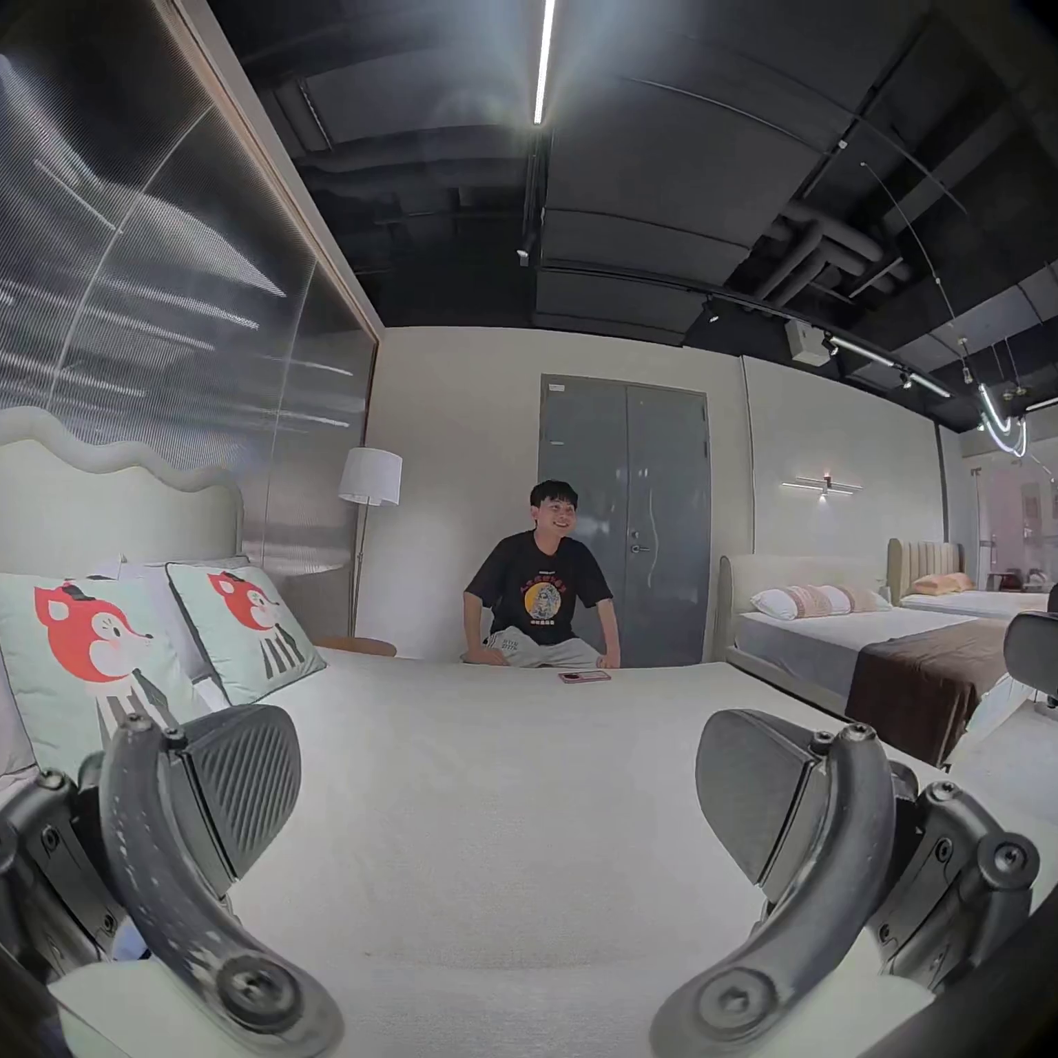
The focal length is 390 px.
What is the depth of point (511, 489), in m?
2.92
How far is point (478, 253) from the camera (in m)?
3.02
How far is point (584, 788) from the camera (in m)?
0.57
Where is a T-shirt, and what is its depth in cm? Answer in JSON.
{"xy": [532, 589], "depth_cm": 164.8}
